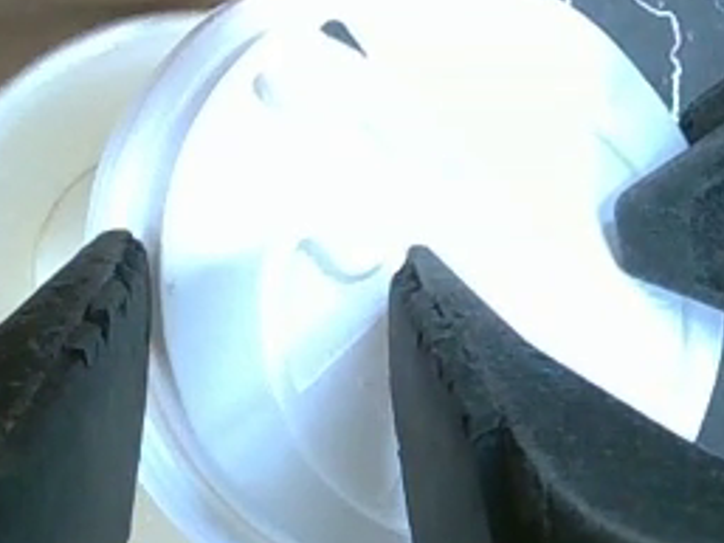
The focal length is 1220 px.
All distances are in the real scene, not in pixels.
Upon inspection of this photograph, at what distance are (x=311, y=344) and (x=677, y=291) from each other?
1.81 inches

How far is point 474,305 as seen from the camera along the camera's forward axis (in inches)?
4.72

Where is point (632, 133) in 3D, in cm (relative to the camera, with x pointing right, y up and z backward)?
(3.7, 1.9, -16.8)

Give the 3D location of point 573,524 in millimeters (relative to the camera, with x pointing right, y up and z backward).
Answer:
(11, -13, -66)

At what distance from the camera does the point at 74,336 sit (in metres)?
0.108

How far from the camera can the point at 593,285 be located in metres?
0.164

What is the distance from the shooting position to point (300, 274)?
0.151 metres

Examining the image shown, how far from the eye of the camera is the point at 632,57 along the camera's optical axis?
0.308 meters

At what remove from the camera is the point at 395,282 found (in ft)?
0.443

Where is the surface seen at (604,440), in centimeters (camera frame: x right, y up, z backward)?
(1.7, -1.1, -8.8)

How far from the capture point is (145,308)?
0.464ft

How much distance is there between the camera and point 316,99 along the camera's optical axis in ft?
0.500

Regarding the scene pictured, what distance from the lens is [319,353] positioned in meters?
0.151

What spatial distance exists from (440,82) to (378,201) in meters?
0.019

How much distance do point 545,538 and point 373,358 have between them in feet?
0.288
